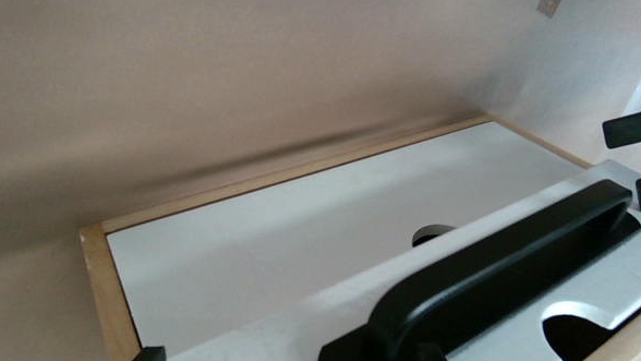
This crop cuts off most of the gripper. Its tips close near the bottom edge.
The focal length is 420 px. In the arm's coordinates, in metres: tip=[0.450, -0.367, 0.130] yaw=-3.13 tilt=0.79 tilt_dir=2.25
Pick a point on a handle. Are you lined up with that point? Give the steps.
Handle: pixel (492, 281)
Where the gripper would land if it went straight down: (181, 178)
Gap right in the image ≈ 0.097 m
Gap up in the image ≈ -0.005 m
Image right, in the arm's axes = (cos(yaw), sin(yaw)) = (cos(-3.13), sin(-3.13)) = (-1.000, -0.012)
Image up, in the arm's axes = (-sin(yaw), cos(yaw)) = (0.012, -1.000)
Move = gap right * image right + gap up * image up = 0.097 * (-1.000, -0.012) + (-0.005) * (0.012, -1.000) = (-0.097, 0.004) m
Target = tip + move = (0.450, -0.367) + (-0.097, 0.004) = (0.353, -0.363) m
Length of the move = sqrt((-0.097)^2 + 0.004^2) = 0.097 m
Lined up (within 0.02 m)? 0.097 >= 0.02, so no
